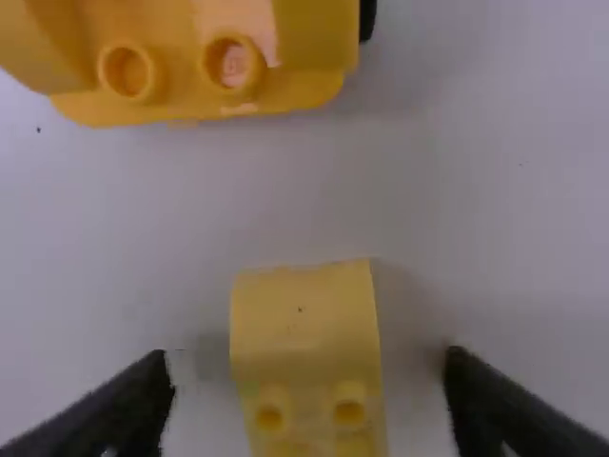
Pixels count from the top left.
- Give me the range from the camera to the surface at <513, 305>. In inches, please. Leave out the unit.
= 3.5
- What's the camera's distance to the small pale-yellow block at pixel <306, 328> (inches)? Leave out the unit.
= 2.9
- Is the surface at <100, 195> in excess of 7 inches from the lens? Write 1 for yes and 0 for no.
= 0
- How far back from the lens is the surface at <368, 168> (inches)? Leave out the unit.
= 3.2
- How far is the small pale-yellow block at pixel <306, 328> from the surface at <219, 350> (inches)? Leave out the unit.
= 1.5
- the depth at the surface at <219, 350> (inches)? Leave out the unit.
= 4.0
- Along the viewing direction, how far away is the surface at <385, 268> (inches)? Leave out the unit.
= 3.5
